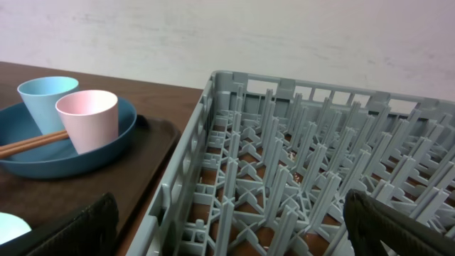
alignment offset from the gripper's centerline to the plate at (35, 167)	224 millimeters left, 84 millimeters down
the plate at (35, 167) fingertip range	283 millimeters
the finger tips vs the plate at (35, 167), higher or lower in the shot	lower
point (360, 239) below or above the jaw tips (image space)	below
